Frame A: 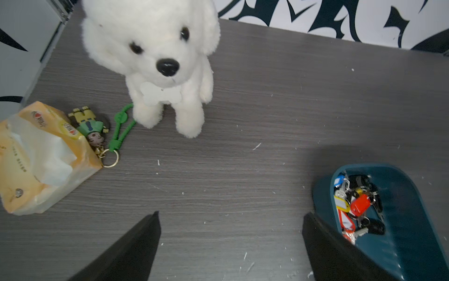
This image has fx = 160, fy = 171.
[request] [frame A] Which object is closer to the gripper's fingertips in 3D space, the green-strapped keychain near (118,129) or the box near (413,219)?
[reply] The green-strapped keychain
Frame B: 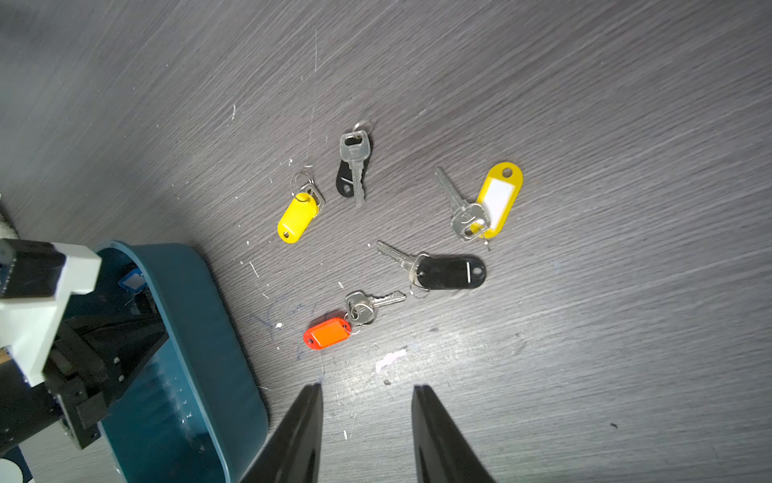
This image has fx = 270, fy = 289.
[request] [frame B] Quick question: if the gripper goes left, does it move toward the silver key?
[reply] Yes
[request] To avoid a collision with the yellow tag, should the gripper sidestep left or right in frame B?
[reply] Right
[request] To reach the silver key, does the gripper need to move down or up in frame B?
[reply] Up
